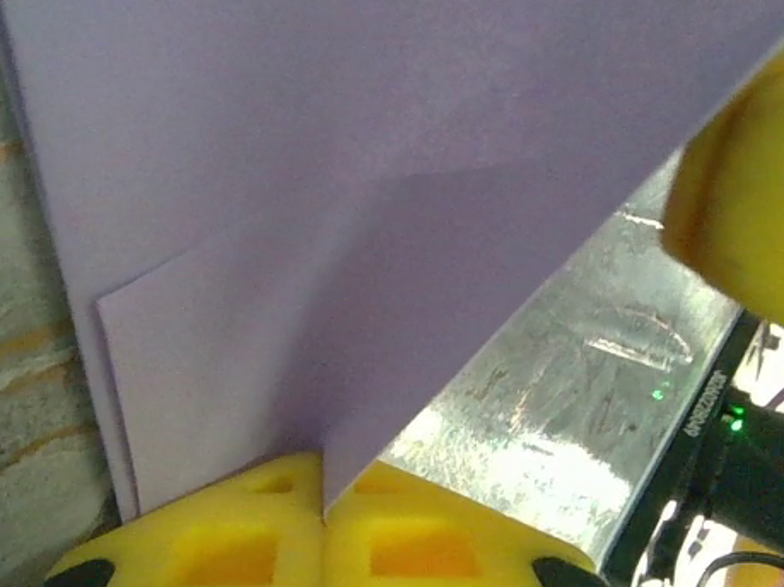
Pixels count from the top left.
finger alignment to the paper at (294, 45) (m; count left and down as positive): [0.003, -0.060]
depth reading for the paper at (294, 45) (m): 0.068
